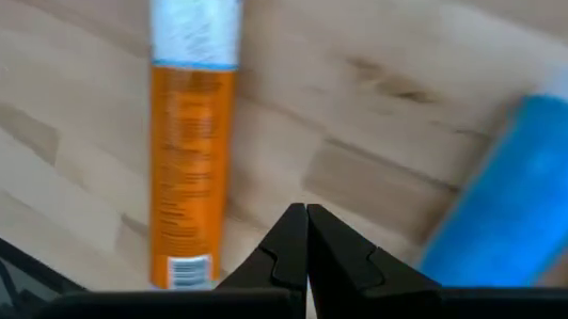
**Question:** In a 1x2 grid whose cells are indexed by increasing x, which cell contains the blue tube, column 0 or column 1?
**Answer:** Column 1.

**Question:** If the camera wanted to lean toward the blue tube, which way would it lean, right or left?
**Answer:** Right.

